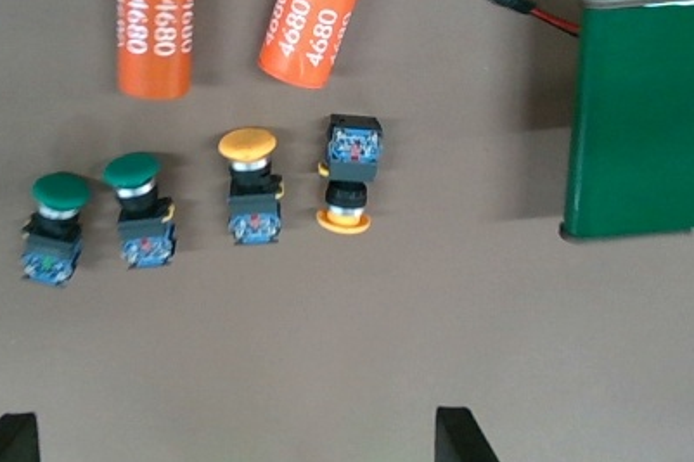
Input: Gripper aimed at the yellow-capped button at (x=246, y=146), within 1.1in?
Output: Nope
Input: With 24in more along my pointing direction, would I still be short of the green button at (x=61, y=191)?
Output: Nope
Input: Report the horizontal and vertical correction that brings the gripper in line with the green button at (x=61, y=191). [inches]
Output: Left: 5.7in, up: 0.9in
